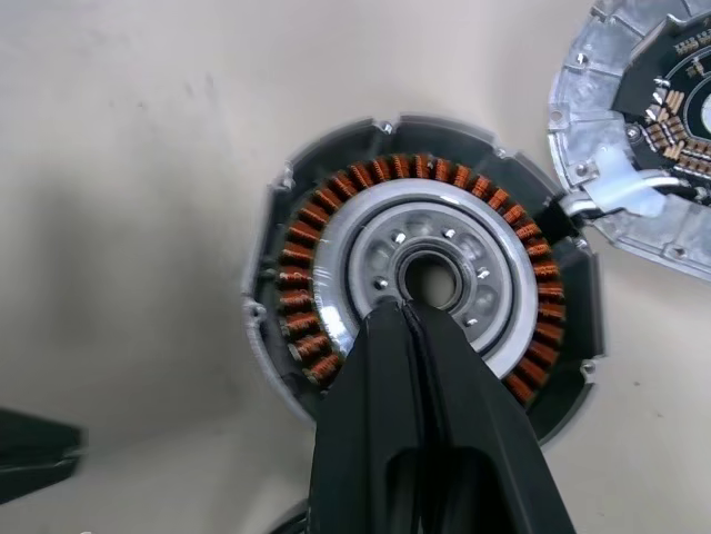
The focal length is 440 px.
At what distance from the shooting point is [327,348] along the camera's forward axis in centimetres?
10.1

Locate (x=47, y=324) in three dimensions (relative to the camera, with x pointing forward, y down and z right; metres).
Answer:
(0.111, 0.014, -0.080)

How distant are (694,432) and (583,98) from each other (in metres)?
0.106

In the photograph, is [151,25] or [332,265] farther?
[151,25]

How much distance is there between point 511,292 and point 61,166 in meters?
0.132

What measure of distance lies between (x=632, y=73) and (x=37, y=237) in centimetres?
16.8

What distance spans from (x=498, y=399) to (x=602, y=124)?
9.2cm

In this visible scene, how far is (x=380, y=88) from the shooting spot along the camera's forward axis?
154 millimetres

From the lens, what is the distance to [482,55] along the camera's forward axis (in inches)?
6.58

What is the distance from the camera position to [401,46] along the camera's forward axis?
16.2cm

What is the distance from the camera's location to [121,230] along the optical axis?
12.3 centimetres

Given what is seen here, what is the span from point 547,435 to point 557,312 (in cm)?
3.2

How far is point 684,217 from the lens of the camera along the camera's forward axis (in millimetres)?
111

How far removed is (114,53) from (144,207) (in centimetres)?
5.8

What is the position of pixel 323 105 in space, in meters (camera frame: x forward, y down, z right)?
(0.148, -0.056, -0.010)

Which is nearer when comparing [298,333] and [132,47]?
[298,333]

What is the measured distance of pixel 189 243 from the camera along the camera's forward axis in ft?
0.410

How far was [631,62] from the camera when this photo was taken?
0.117m

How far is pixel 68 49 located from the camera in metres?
0.139

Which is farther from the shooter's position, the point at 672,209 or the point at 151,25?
the point at 151,25

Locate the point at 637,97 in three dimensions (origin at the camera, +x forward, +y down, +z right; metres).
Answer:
(0.116, -0.046, 0.076)
